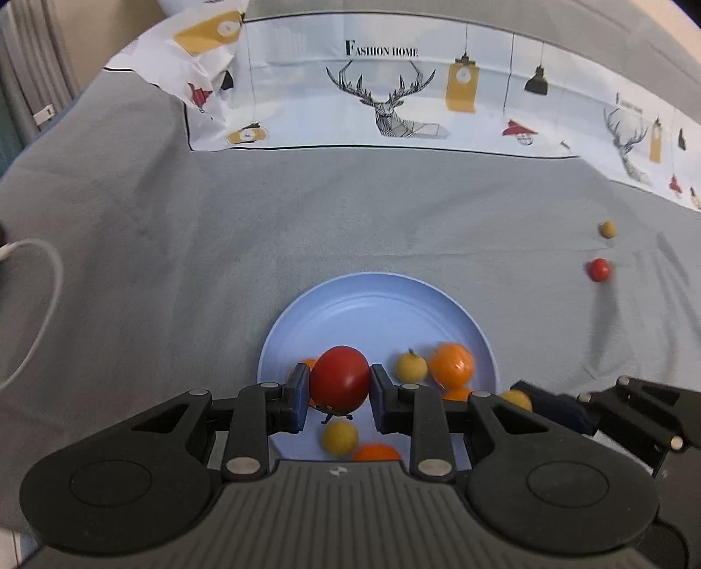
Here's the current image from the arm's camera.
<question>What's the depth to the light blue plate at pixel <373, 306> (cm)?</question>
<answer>The depth is 29.1 centimetres.</answer>
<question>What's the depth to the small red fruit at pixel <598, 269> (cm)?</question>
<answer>The depth is 32.7 centimetres.</answer>
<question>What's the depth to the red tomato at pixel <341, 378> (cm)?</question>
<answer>The depth is 13.2 centimetres.</answer>
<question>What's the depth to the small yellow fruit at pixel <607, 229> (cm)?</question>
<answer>The depth is 37.4 centimetres.</answer>
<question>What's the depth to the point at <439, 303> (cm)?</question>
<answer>The depth is 28.3 centimetres.</answer>
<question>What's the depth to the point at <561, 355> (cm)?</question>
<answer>The depth is 27.5 centimetres.</answer>
